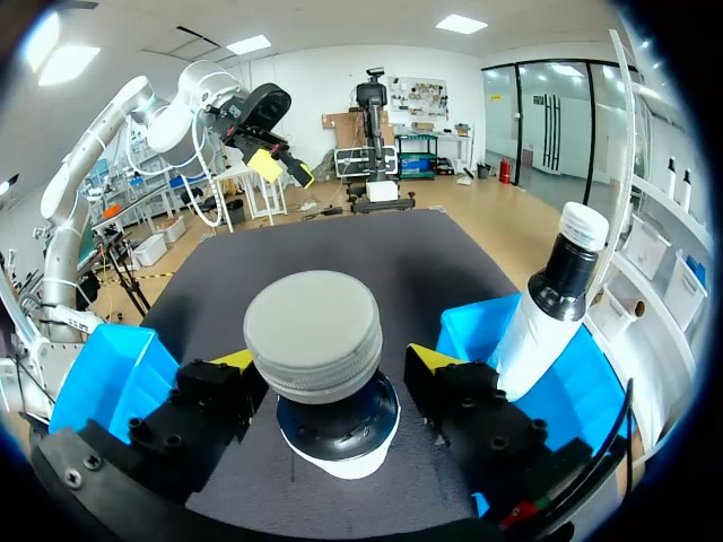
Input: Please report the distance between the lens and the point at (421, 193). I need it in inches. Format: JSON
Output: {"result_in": 119.0}
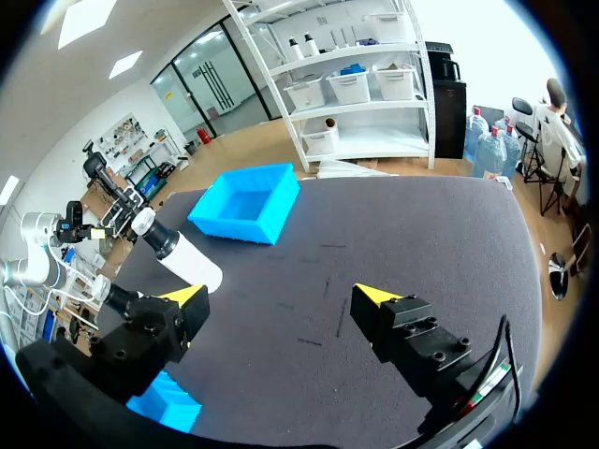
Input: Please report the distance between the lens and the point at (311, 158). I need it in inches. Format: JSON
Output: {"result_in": 67.0}
